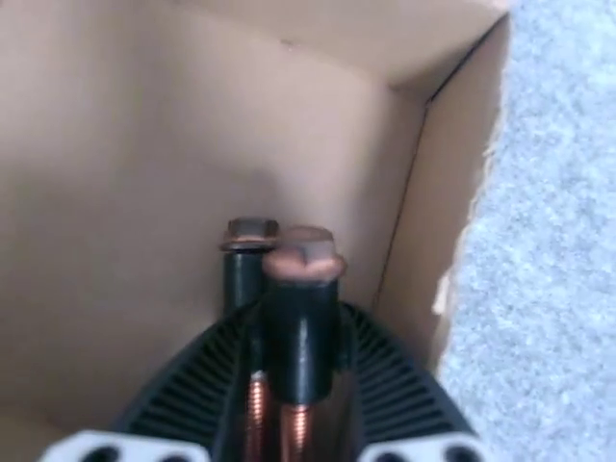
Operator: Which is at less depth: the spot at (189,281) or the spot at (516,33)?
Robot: Of the spot at (516,33) and the spot at (189,281), the one nearer the lens is the spot at (189,281).
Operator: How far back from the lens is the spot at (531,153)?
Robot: The range from the camera to the spot at (531,153) is 163 millimeters.
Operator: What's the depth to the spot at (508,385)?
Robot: The camera is separated from the spot at (508,385) by 149 millimeters.
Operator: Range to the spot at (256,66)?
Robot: In this image, the depth of the spot at (256,66) is roughly 150 millimeters.
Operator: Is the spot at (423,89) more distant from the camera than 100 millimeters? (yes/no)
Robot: Yes
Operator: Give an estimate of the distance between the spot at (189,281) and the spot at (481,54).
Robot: A straight line from the spot at (189,281) to the spot at (481,54) would be 110 millimeters long.
